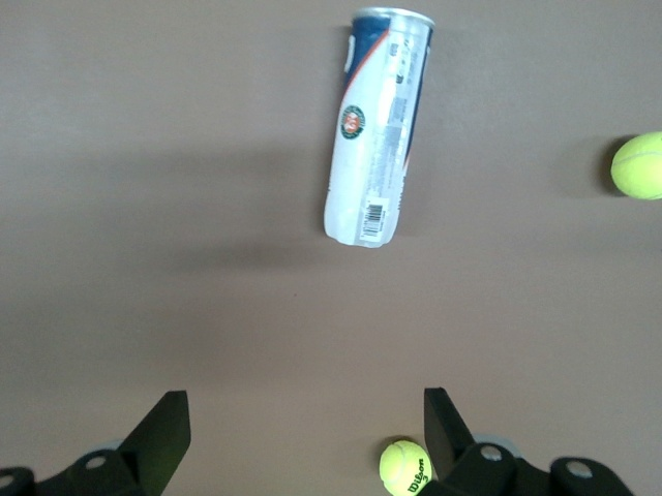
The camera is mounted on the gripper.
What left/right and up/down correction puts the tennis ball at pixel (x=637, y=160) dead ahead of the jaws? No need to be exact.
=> 31 cm to the right, 12 cm up
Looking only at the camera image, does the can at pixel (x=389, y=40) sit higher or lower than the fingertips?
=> higher
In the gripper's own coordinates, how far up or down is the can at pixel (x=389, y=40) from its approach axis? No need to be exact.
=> 21 cm up
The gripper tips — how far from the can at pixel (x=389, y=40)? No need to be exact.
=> about 29 cm
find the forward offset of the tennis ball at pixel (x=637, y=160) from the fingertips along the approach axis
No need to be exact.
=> about 24 cm
